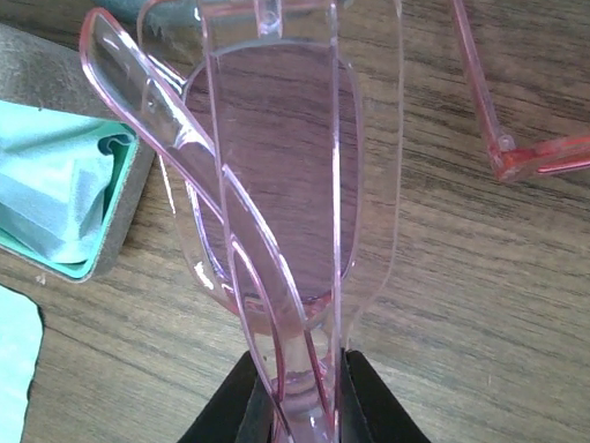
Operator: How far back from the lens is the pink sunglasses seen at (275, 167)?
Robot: roughly 8.6 centimetres
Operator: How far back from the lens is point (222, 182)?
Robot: roughly 8.3 centimetres
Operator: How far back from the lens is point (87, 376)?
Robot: roughly 21.1 centimetres
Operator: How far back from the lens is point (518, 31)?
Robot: roughly 14.6 centimetres
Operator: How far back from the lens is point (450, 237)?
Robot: roughly 16.1 centimetres
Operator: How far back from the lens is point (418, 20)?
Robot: roughly 15.4 centimetres
